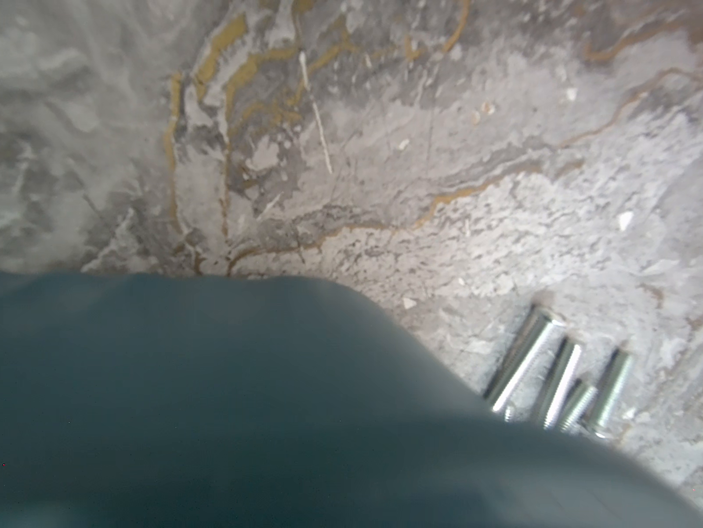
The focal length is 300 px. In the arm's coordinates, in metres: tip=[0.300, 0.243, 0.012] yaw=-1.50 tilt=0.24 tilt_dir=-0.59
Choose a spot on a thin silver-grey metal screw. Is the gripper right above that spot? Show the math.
Thin silver-grey metal screw: at (559, 380)
Spot straight below the gripper: (310, 418)
Offset right in the picture ≈ 0.095 m
Offset up in the picture ≈ 0.003 m
Picture right, in the arm's axes = (cos(yaw), sin(yaw)) = (cos(-1.50), sin(-1.50)) = (0.071, -0.997)
Picture up, in the arm's axes = (-sin(yaw), cos(yaw)) = (0.997, 0.071)
Move = offset right × picture right + offset up × picture up = 0.095 × (0.071, -0.997) + 0.003 × (0.997, 0.071) = (0.010, -0.095) m
Target = tip + move = (0.300, 0.243) + (0.010, -0.095) = (0.310, 0.148) m
Length of the move = √(0.010² + (-0.095)²) = 0.096 m
Lined up (within 0.02 m)? 0.096 ≥ 0.02, so no
